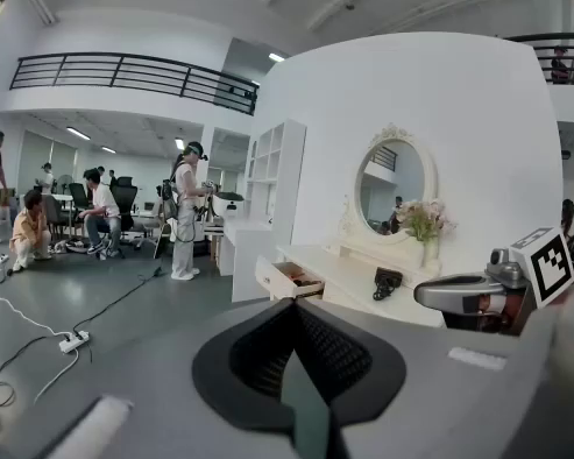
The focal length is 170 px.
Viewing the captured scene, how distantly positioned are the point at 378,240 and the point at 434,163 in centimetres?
50.8

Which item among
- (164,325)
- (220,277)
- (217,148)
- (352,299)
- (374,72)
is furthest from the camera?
(217,148)

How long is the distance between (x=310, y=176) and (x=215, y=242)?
169.3cm

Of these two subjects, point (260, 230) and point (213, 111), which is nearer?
point (260, 230)

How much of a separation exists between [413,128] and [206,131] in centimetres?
340.1

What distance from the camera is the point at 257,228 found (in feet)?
5.469

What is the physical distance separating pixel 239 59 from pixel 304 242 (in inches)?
194.41

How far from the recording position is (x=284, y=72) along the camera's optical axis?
2176 millimetres

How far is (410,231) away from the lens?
2.352ft

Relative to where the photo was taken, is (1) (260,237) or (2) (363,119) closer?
(2) (363,119)

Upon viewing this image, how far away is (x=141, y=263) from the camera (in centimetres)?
191.0

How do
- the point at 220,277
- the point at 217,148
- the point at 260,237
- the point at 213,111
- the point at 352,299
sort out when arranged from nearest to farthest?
the point at 352,299, the point at 260,237, the point at 220,277, the point at 213,111, the point at 217,148

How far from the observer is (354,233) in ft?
3.617

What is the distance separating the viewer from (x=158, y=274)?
1.799 metres

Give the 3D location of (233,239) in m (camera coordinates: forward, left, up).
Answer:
(1.583, 0.493, -0.094)

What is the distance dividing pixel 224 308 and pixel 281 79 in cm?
323.5

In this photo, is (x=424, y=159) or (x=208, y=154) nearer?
(x=424, y=159)

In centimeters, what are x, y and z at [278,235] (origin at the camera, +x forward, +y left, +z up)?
(174.1, 8.1, -6.4)

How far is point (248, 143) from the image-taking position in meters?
4.079

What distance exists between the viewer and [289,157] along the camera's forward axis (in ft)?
5.348

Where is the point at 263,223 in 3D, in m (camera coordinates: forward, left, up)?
(2.008, 0.268, 0.073)

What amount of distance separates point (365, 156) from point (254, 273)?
1385 mm

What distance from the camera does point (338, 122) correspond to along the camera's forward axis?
4.108 feet
